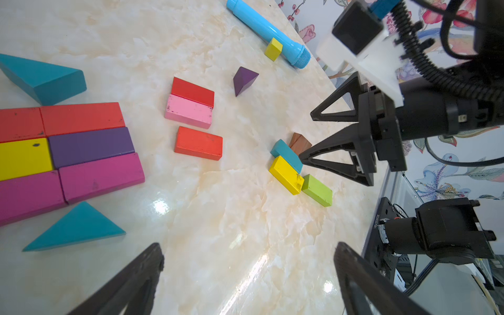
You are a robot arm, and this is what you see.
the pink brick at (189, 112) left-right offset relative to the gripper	Left 0.082 meters
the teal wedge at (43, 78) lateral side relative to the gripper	Left
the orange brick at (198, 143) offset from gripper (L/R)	Left 0.065 meters
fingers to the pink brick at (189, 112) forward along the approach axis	0.177 meters
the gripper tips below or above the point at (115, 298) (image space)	Above
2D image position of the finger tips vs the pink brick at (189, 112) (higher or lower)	Lower
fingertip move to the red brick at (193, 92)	Left 0.081 meters, up 0.047 meters, forward 0.204 meters
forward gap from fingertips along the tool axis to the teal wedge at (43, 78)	0.108 meters
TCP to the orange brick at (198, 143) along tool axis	0.146 meters
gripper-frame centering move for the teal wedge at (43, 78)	Left 0.185 meters, up 0.072 meters
